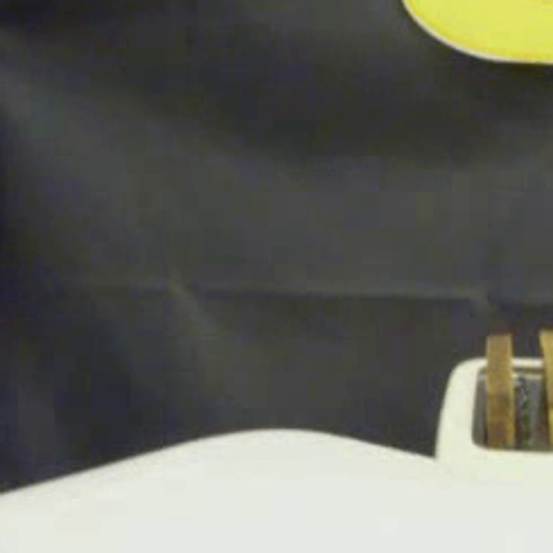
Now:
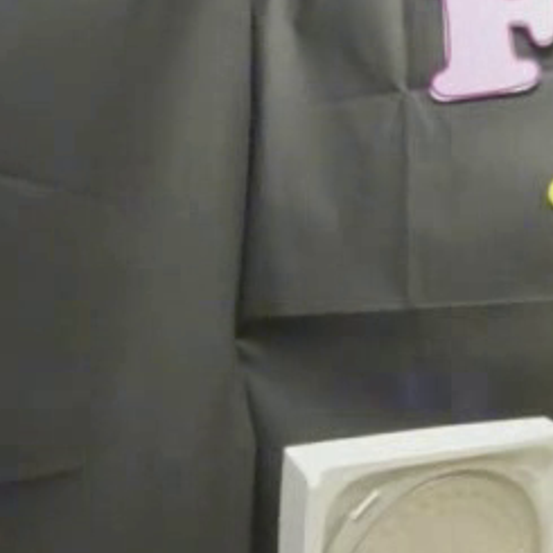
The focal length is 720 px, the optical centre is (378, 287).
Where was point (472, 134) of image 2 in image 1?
out of view
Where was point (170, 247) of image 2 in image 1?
out of view
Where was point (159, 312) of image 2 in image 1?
out of view
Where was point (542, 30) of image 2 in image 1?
out of view
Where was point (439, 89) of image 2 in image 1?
out of view
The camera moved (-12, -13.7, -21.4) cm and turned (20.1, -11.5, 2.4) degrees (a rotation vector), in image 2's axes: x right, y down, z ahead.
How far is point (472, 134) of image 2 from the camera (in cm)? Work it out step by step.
In image 1: out of view, so can't triangulate
Estimated depth ≈ 114.9 cm
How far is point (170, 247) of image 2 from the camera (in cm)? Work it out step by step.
In image 1: out of view, so can't triangulate
Estimated depth ≈ 110.6 cm
